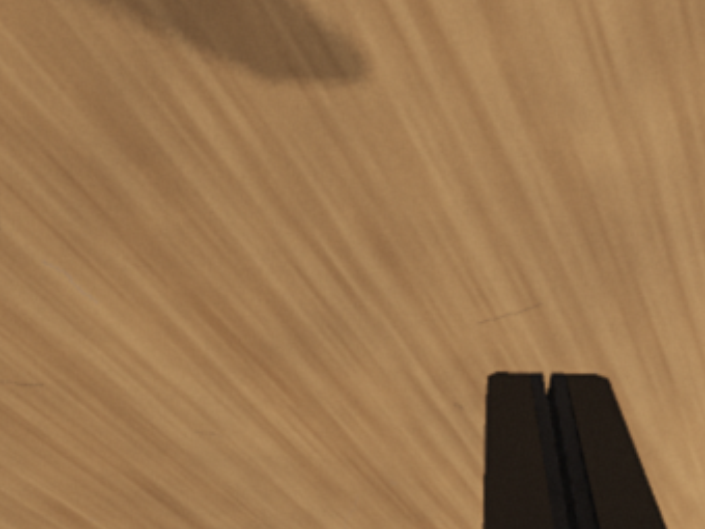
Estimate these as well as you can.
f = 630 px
<question>How far does the camera sit from point column 552, row 227?
(A) 19.2 inches (B) 5.7 inches (C) 10.5 inches</question>
<answer>(B) 5.7 inches</answer>
<question>Does the camera see point column 697, row 353 at a greater distance than point column 378, row 71?
(A) No (B) Yes</question>
<answer>(B) Yes</answer>
<question>Based on this photo, what's the distance between point column 515, row 200 and point column 110, row 117?
(A) 2.1 inches (B) 3.5 inches (C) 1.2 inches (D) 5.8 inches</question>
<answer>(B) 3.5 inches</answer>
